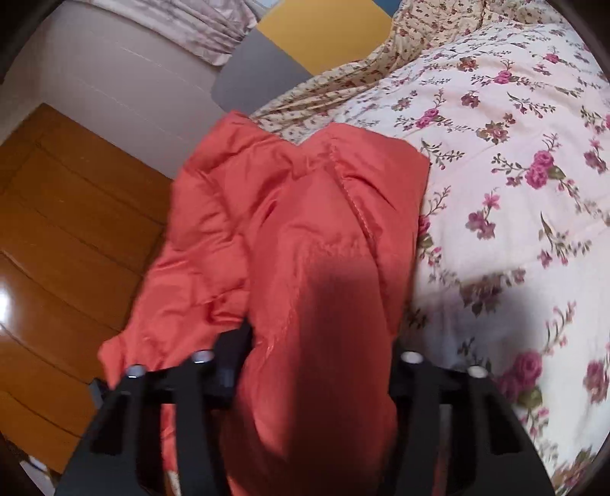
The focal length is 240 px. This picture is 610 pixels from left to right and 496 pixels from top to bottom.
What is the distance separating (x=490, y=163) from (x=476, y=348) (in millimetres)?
117

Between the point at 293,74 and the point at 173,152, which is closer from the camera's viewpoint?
the point at 293,74

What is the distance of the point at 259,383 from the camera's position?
66mm

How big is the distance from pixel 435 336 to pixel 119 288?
1.510 meters

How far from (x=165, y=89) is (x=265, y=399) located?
1.578 meters

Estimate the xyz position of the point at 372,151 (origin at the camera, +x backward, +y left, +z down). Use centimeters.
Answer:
(-13.2, -4.3, -6.6)

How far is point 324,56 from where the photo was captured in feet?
1.934

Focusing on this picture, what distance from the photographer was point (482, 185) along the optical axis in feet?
0.368

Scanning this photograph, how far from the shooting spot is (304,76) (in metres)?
0.667

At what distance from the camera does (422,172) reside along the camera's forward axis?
0.482 feet

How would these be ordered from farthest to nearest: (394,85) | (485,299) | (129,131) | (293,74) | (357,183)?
(129,131)
(293,74)
(394,85)
(357,183)
(485,299)

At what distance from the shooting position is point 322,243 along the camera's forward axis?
95 millimetres

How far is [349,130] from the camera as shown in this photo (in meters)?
0.142

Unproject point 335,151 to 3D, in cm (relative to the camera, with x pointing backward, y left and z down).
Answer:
(-13.5, -1.9, -6.5)

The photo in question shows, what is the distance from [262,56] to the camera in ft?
2.088

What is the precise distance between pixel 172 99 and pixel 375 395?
1.596m

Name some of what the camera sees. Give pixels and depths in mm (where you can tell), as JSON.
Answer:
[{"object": "orange jacket", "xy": [305, 237], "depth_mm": 98}, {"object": "bed", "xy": [514, 133]}]

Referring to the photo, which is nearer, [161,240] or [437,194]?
[437,194]
